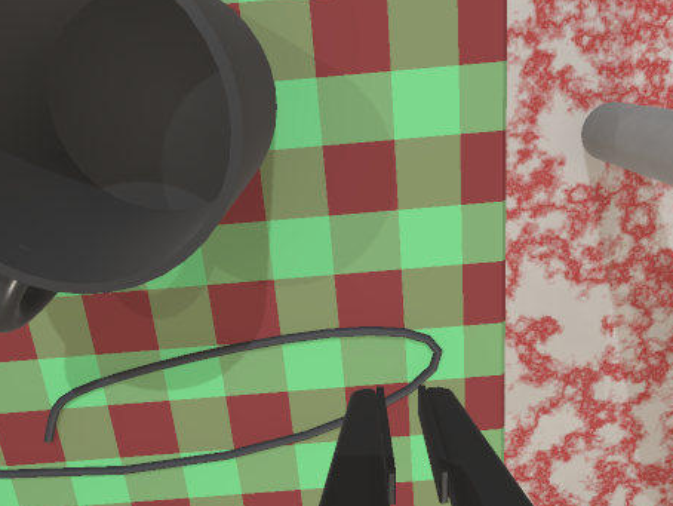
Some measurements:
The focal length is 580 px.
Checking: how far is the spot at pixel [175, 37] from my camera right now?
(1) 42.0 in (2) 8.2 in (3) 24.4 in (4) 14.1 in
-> (2) 8.2 in
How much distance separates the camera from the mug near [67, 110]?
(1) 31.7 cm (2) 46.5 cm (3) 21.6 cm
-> (3) 21.6 cm
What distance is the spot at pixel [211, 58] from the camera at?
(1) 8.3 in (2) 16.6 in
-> (1) 8.3 in
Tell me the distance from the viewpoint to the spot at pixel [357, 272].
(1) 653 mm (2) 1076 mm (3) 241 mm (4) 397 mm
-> (3) 241 mm
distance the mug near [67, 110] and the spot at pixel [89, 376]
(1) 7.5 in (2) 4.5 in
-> (2) 4.5 in
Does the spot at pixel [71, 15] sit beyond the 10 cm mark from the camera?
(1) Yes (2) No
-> (1) Yes
